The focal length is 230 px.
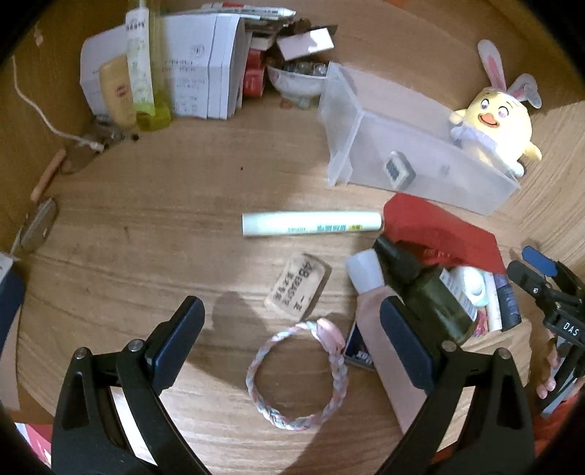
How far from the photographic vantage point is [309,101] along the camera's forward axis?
11.05 inches

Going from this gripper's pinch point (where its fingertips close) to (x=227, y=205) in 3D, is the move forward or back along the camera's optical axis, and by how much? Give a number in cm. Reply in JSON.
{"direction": "forward", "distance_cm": 4.0}

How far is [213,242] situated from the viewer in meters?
0.151

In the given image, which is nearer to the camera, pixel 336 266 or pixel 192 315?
pixel 192 315

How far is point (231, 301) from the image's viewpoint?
0.131m

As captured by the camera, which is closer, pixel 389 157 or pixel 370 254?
pixel 370 254

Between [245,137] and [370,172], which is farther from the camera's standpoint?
[245,137]

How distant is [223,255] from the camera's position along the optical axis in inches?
5.80

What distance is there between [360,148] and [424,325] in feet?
0.459

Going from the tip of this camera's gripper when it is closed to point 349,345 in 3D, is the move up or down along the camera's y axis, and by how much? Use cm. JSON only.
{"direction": "down", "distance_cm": 3.0}

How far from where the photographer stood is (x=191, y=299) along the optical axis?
3.86 inches

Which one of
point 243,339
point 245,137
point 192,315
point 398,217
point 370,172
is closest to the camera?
point 192,315

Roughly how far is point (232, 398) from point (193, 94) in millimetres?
292

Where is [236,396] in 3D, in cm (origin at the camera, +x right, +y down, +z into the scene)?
(-3.1, 9.0, 9.9)

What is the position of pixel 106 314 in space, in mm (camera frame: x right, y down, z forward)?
(-125, 53, 106)

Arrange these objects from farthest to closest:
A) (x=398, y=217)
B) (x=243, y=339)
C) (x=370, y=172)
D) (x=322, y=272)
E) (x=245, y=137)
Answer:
(x=245, y=137), (x=370, y=172), (x=398, y=217), (x=322, y=272), (x=243, y=339)

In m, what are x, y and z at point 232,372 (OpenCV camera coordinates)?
(-0.034, 0.077, 0.107)

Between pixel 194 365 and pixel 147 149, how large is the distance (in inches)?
8.54

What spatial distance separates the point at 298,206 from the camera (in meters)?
0.181

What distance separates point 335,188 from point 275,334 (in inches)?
5.36

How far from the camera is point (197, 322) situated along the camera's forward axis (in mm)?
97

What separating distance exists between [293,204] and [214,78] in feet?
0.556

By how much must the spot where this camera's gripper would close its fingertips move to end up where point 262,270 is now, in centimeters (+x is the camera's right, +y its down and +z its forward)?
(-1.9, -1.2, 1.5)

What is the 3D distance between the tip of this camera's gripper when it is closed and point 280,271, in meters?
0.022

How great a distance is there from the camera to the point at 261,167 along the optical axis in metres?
0.200

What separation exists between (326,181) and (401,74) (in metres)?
0.315

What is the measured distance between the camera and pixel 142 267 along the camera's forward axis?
130 mm
